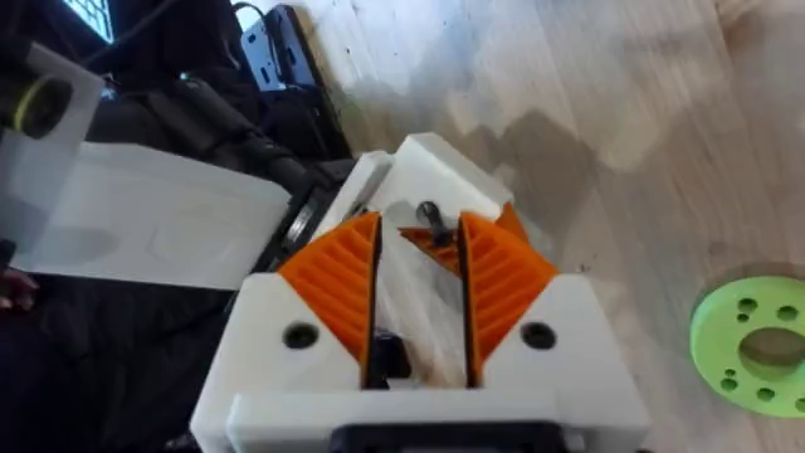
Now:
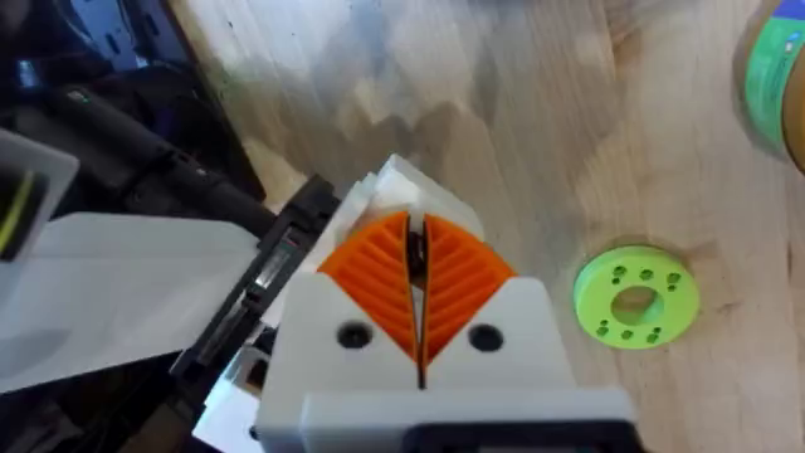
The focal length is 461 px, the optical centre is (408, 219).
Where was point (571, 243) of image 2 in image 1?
[685, 268]
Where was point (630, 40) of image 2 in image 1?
[746, 23]
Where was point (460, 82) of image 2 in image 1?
[548, 86]
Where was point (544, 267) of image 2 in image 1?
[651, 295]
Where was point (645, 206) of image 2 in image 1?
[785, 225]
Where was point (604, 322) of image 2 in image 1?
[730, 372]
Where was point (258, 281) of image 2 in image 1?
[290, 236]
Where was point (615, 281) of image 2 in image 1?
[742, 317]
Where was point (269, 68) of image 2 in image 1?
[376, 86]
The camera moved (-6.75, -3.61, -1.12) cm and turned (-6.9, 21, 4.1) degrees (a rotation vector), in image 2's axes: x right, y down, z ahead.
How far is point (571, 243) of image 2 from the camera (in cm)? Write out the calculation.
Same point in image 1: (685, 268)
Lens distortion: small
Corrected for the turn = (685, 268) rotated by (6.9, -21, -4.1) degrees = (489, 197)
Shift in x = 489 - 571 = -82 px
Pixels from centre = 489 - 408 = 81 px
Depth = (focal length · move right - pixels from centre · move ahead) / shift = (461 · (-6.75) - 81 · (-1.12)) / (-82) = (-3111.75 - (-90.72)) / (-82) = -3021.03 / (-82) = 36.8 cm
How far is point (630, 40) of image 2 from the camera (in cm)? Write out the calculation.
Same point in image 1: (746, 23)
Lens distortion: small
Corrected for the turn = (746, 23) rotated by (6.9, -21, -4.1) degrees = (531, -23)
Shift in x = 531 - 630 = -99 px
Pixels from centre = 531 - 408 = 123 px
Depth = (focal length · move right - pixels from centre · move ahead) / shift = (461 · (-6.75) - 123 · (-1.12)) / (-99) = (-3111.75 - (-137.76)) / (-99) = -2973.99 / (-99) = 30.0 cm
